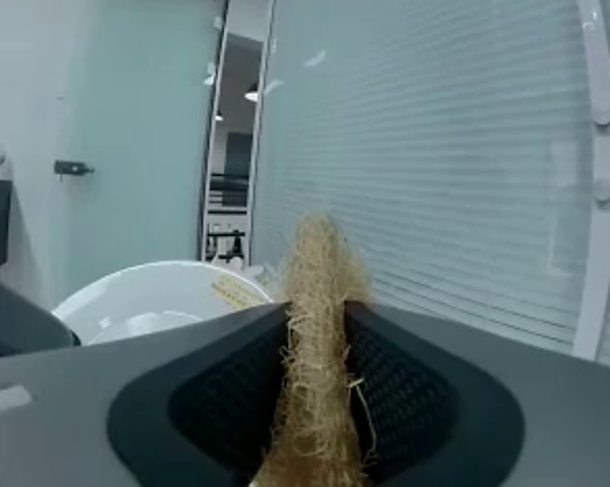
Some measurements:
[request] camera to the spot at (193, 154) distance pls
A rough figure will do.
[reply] 1.93 m
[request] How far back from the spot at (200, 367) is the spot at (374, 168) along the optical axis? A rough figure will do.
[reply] 0.60 m
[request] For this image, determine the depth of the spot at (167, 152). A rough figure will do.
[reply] 1.84 m
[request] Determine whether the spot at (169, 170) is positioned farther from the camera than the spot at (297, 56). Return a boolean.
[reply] True
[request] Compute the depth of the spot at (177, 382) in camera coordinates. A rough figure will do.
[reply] 0.06 m
